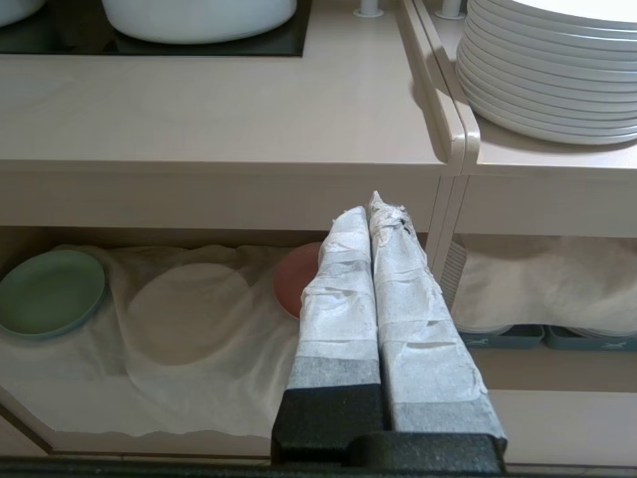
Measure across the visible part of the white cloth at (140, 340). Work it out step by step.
Actual size ~ 38.0 cm
Endpoints: (140, 435), (141, 247)
Size in pixels = sqrt((141 - 140)**2 + (435 - 247)**2) = 188 px
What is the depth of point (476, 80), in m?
0.463
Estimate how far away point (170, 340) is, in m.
0.762
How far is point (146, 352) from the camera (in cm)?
74.5
